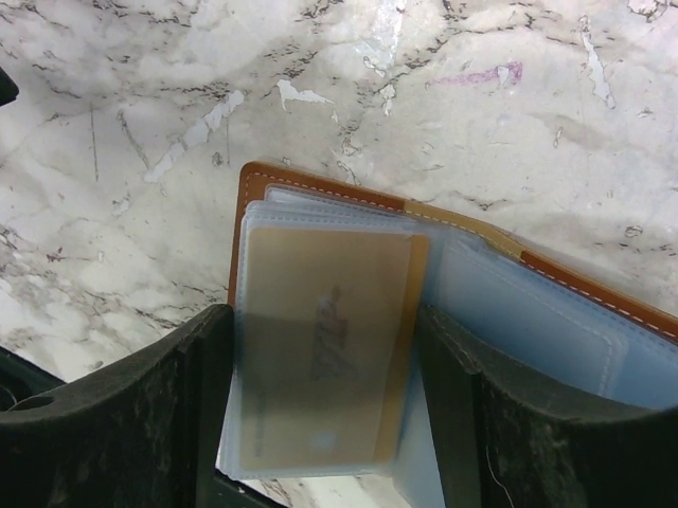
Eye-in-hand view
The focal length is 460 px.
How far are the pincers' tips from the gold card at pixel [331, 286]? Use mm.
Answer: ~14 mm
